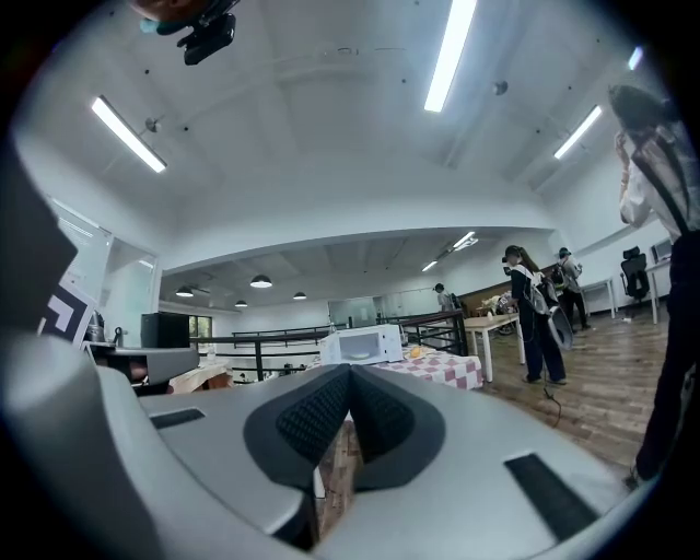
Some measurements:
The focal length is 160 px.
Operator: Given 600 centimeters, is point (333, 247) nearer the camera than that? (Y/N)
Robot: Y
Operator: Estimate depth: point (471, 165). Give it in cm. Tell me briefly.
Robot: That's 222 centimeters.
Operator: Point (398, 411) and point (258, 358): which of them is farther from the lens? Tell me briefly.
Robot: Point (258, 358) is the more distant one.
Operator: Which is more close to camera, point (473, 251) or point (393, 339)? Tell me briefly.
Robot: Point (393, 339) is closest.
